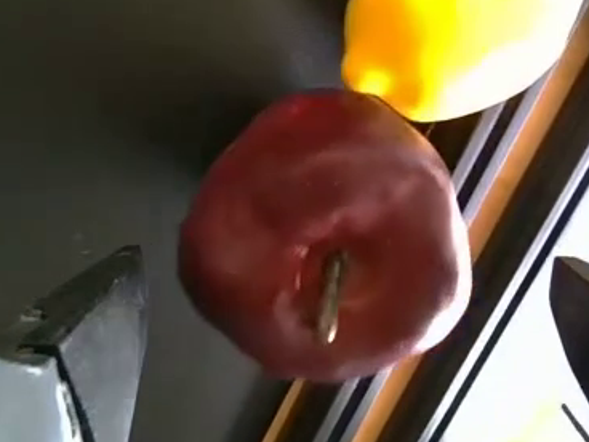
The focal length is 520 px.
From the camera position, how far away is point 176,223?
0.176 meters

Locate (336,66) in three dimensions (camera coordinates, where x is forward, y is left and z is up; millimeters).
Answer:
(173, -14, 52)

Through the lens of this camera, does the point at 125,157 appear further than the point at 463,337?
No

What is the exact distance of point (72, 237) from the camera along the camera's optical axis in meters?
0.167

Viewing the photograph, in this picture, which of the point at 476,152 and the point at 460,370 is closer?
the point at 476,152

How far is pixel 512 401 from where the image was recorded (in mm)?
260

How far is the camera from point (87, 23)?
0.144m

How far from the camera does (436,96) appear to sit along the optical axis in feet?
0.433

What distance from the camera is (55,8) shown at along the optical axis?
0.460 ft

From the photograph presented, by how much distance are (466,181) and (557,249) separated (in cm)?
6.4

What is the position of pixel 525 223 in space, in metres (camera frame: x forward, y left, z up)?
(0.210, -0.096, -0.001)

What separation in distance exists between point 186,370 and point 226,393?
2.1cm

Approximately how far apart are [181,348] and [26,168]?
0.083 meters

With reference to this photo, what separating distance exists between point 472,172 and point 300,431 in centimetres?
12.6

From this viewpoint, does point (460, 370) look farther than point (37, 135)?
Yes

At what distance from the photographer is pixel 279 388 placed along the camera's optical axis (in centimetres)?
22.0

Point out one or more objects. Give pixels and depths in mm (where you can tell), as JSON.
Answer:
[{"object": "lemon", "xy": [472, 12], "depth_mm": 122}, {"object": "dark red apple", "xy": [325, 237]}]

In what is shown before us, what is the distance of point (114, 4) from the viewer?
0.473 feet
